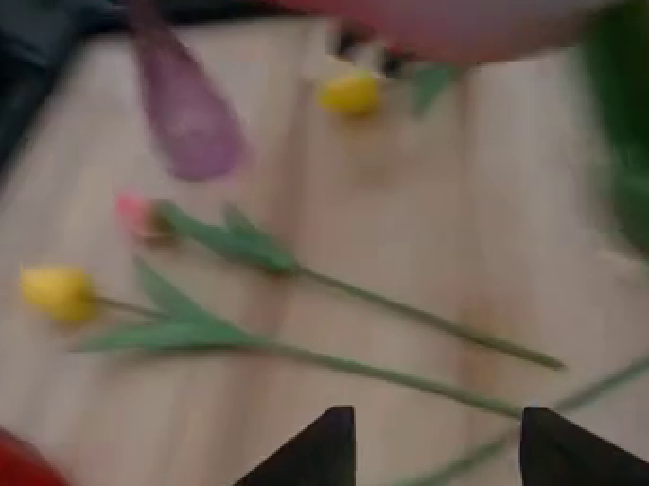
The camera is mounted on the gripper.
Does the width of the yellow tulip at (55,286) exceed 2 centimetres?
yes

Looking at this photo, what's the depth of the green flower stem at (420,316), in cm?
37.8 centimetres

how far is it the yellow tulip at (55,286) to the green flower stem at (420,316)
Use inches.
9.3 inches

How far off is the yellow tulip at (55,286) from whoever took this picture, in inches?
15.5 inches

